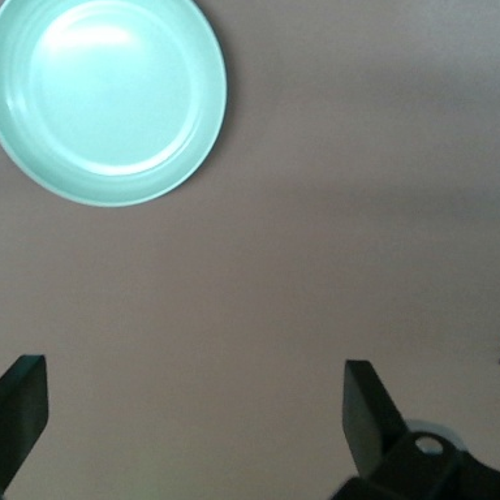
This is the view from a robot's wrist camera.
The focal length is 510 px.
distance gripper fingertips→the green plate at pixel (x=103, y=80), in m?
0.323 m

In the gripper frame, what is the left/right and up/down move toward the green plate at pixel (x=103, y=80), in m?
left by 0.096 m, up by 0.135 m

